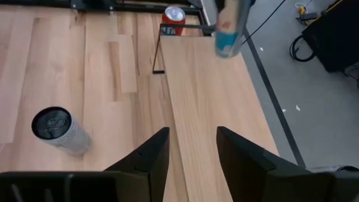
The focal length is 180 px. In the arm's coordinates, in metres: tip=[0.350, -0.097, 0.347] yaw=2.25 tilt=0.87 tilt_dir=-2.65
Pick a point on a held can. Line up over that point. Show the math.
Held can: at (230, 30)
Where the gripper would land: (149, 181)
Error right in the image ~ 0.105 m
Error up in the image ~ 0.233 m
Image right, in the arm's axes = (cos(yaw), sin(yaw)) = (cos(2.25), sin(2.25)) = (-0.628, 0.778)
Image up, in the arm's axes = (-sin(yaw), cos(yaw)) = (-0.778, -0.628)
Move = error right * image right + error up * image up = 0.105 * (-0.628, 0.778) + 0.233 * (-0.778, -0.628) = (-0.247, -0.065) m
Target = tip + move = (0.350, -0.097) + (-0.247, -0.065) = (0.103, -0.162) m
Length of the move = sqrt((-0.247)**2 + (-0.065)**2) = 0.255 m
Lined up to begin with (within 0.02 m)? 0.255 >= 0.02, so no
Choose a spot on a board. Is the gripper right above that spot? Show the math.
Board: at (208, 84)
Where the gripper would land: (149, 181)
Error right in the image ~ 0.097 m
Error up in the image ~ 0.182 m
Image right, in the arm's axes = (cos(yaw), sin(yaw)) = (cos(2.25), sin(2.25)) = (-0.628, 0.778)
Image up, in the arm's axes = (-sin(yaw), cos(yaw)) = (-0.778, -0.628)
Move = error right * image right + error up * image up = 0.097 * (-0.628, 0.778) + 0.182 * (-0.778, -0.628) = (-0.203, -0.039) m
Target = tip + move = (0.350, -0.097) + (-0.203, -0.039) = (0.147, -0.136) m
Length of the move = sqrt((-0.203)**2 + (-0.039)**2) = 0.207 m
Lined up (within 0.02 m)? 0.207 >= 0.02, so no
